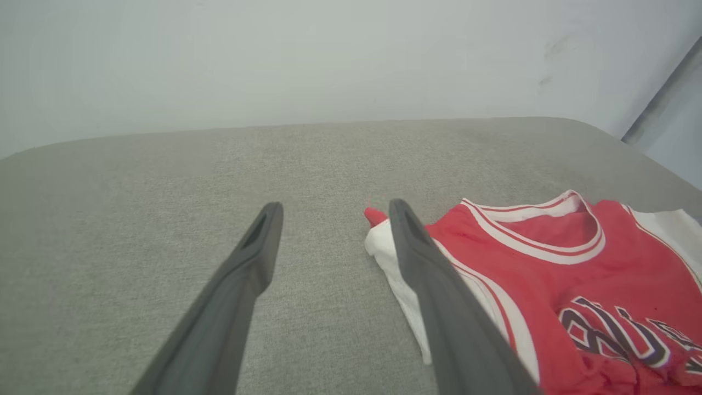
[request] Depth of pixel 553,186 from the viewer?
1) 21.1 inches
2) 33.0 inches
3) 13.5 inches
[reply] 3
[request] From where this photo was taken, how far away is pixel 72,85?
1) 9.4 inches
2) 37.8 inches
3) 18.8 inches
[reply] 3
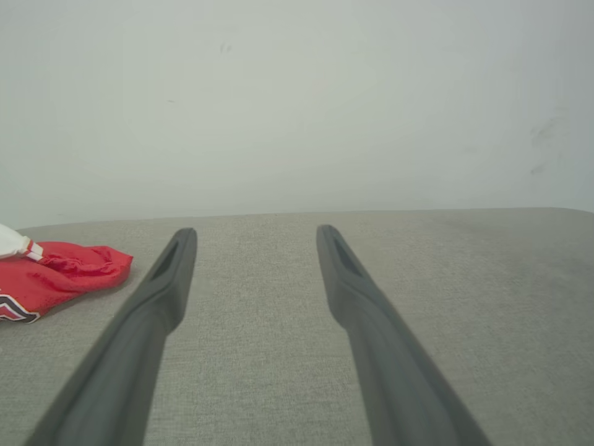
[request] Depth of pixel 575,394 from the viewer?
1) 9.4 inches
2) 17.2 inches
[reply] 1
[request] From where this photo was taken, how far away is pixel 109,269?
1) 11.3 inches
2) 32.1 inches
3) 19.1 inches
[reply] 1
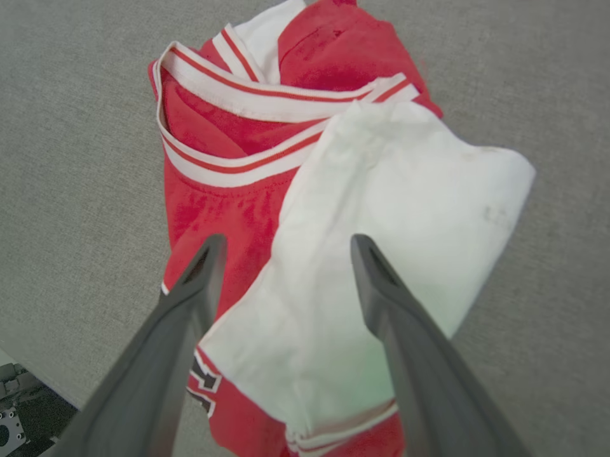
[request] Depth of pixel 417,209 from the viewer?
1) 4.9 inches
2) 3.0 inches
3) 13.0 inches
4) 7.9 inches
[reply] 1
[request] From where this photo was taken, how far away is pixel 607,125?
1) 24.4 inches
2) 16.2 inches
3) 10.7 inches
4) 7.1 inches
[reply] 4
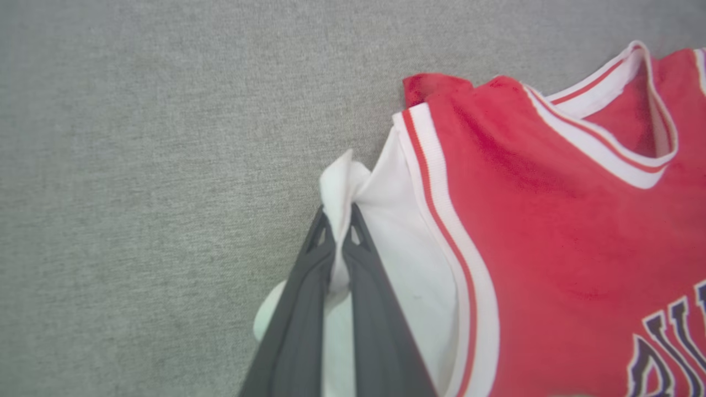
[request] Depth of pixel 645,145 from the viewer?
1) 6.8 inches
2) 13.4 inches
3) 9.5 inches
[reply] 1
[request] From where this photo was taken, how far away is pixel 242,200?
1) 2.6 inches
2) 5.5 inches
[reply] 2
